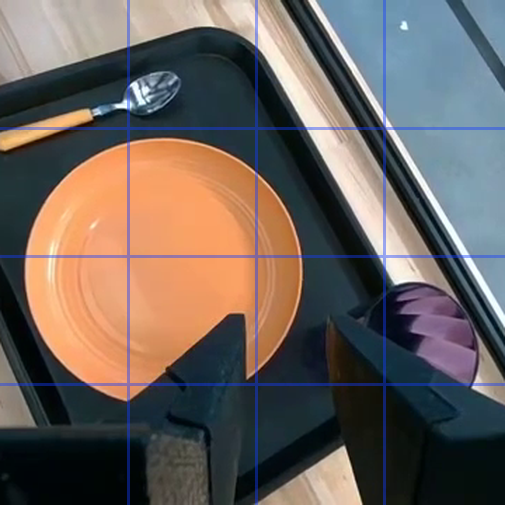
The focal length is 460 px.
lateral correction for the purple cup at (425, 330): 4.8 inches right
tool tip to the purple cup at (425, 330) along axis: 8.0 inches
